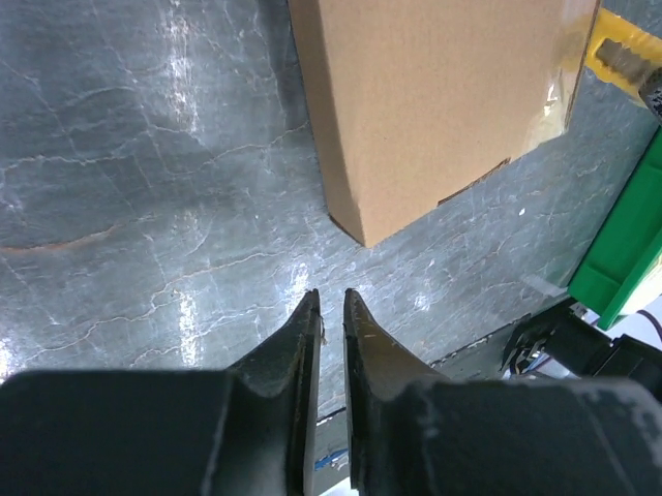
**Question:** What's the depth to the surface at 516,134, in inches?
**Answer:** 7.4 inches

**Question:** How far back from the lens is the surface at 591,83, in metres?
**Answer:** 0.275 metres

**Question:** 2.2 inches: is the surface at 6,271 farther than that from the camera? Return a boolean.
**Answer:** True

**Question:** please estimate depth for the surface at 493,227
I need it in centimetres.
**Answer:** 30.1 centimetres

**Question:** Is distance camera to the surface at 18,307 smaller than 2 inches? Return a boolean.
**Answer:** False

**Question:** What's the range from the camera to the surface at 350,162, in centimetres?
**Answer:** 14.4 centimetres

